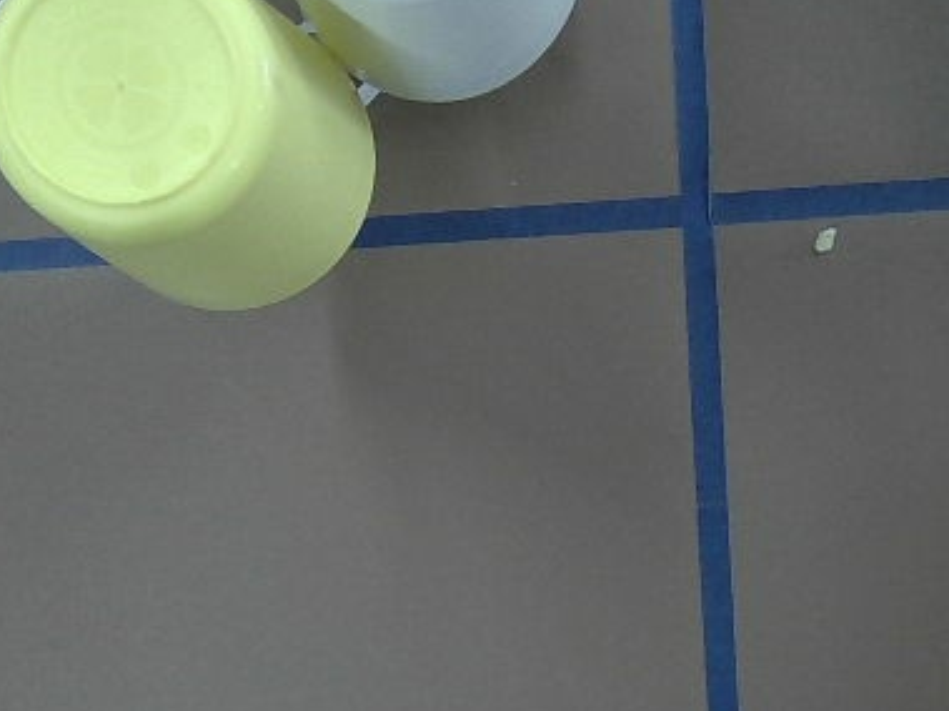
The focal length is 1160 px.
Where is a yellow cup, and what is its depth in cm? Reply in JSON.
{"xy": [164, 113], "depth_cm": 21.6}
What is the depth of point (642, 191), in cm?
36.7
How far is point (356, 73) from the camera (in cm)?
29.1
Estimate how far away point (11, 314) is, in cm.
37.9
